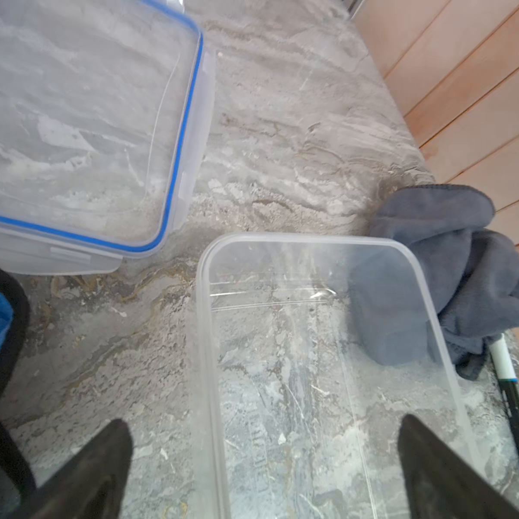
Input: Coming at the blue-rimmed lid at [32, 134] from the side opposite the gripper: is that from the right or left in the image?
Output: left
Input: Suppose the lens faces north horizontally: is the grey fleece cloth at [487, 298] more to the west or east of the image centre?
Output: east
Input: The blue-rimmed lid at [32, 134] would fall on which page of a book spread, right or left, if the image is printed mirrored?
Output: right
